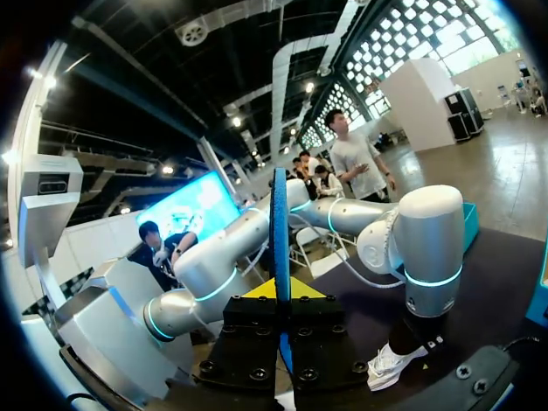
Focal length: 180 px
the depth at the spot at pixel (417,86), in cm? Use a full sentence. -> The estimated depth of the spot at pixel (417,86) from the camera is 303.0 centimetres.
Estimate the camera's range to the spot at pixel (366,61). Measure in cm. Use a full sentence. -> Looking through the camera, the spot at pixel (366,61) is about 431.6 centimetres away.
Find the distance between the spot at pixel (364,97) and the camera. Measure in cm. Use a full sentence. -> The spot at pixel (364,97) lies at roughly 563.9 centimetres from the camera.
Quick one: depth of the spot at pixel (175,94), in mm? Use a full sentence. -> Looking through the camera, the spot at pixel (175,94) is about 3533 millimetres away.
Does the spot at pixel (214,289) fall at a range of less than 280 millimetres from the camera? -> no
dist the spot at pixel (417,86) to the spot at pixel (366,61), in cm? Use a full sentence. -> The 3D distance between the spot at pixel (417,86) and the spot at pixel (366,61) comes to 227.8 centimetres.
